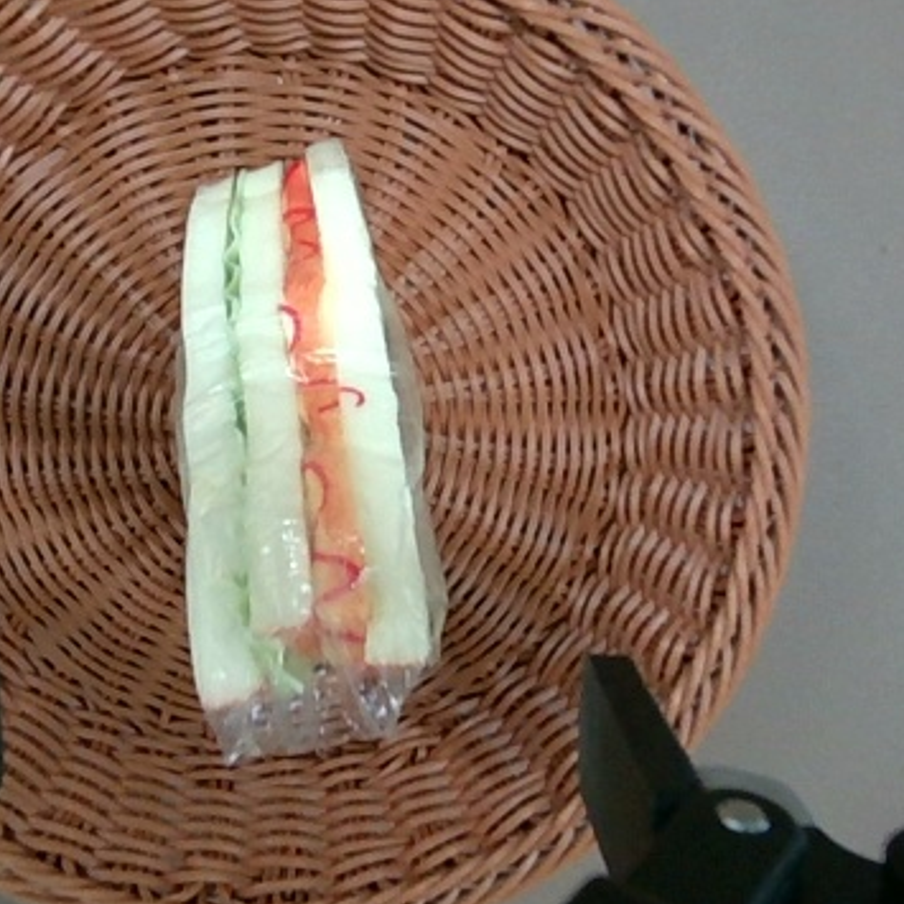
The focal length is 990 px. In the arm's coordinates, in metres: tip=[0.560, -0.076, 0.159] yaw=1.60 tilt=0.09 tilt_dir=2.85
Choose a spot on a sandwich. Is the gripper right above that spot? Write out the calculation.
Sandwich: pixel (304, 454)
Where the gripper would land: (303, 614)
Error right in the image: about 0.001 m
Error up in the image: about 0.027 m
Image right, in the arm's axes = (cos(yaw), sin(yaw)) = (cos(1.60), sin(1.60)) = (-0.029, 1.000)
Image up, in the arm's axes = (-sin(yaw), cos(yaw)) = (-1.000, -0.029)
Move = error right * image right + error up * image up = 0.001 * (-0.029, 1.000) + 0.027 * (-1.000, -0.029) = (-0.027, 0.000) m
New position = tip + move = (0.560, -0.076) + (-0.027, 0.000) = (0.533, -0.076) m
Distance to move = sqrt((-0.027)^2 + 0.000^2) = 0.027 m
Lined up (within 0.02 m)? 0.027 >= 0.02, so no
